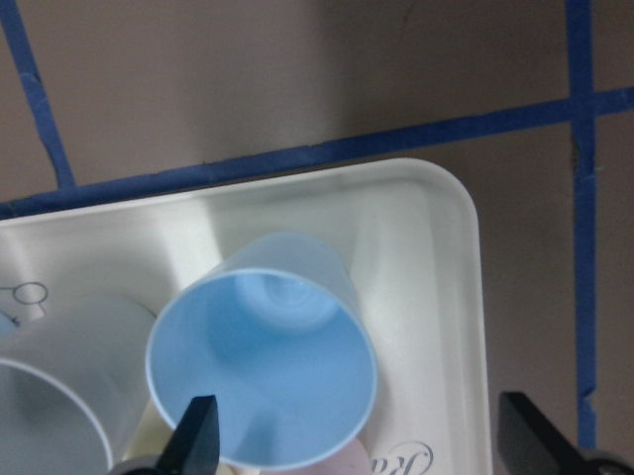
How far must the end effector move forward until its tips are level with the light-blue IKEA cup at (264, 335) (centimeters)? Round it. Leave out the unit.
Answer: 6
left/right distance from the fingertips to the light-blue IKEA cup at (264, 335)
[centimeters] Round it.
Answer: 4 left
